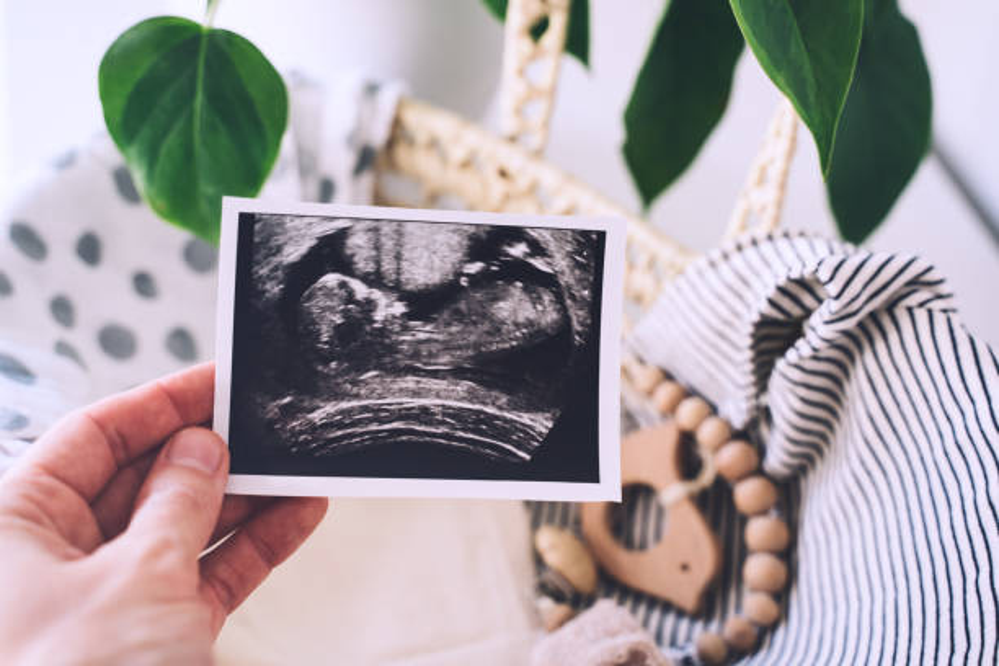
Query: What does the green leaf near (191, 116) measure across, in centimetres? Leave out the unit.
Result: 7.3
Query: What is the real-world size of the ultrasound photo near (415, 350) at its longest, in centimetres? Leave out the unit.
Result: 11.4
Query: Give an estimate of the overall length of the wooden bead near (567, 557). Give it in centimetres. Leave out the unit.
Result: 3.0
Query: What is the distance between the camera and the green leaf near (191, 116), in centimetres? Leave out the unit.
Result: 36.2
